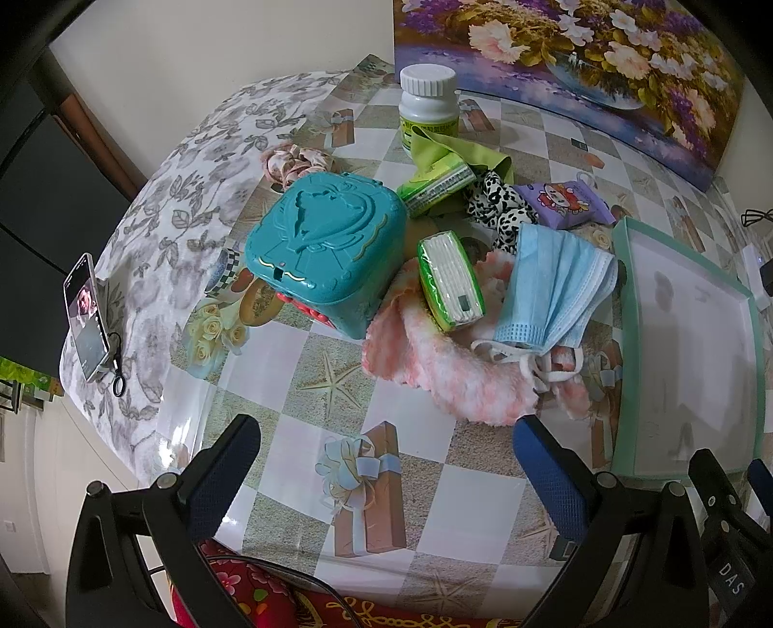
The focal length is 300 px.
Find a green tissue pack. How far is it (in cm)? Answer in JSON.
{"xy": [451, 282], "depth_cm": 14.3}
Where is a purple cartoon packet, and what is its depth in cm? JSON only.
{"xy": [570, 200], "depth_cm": 21.4}
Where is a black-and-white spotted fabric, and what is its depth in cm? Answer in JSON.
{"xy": [502, 203], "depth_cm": 19.2}
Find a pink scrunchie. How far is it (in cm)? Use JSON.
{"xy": [294, 162], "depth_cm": 26.0}
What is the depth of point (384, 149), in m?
0.288
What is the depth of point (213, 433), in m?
0.203
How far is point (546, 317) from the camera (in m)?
0.158
